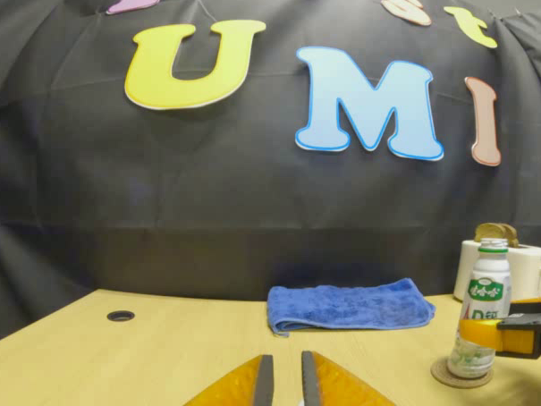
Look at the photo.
Measured from the camera, the towel @ (348, 306) is 528mm away.
Measured from the camera, the table @ (83, 370) is 255mm away.
Measured from the camera, the bottle @ (482, 308) is 231mm away.
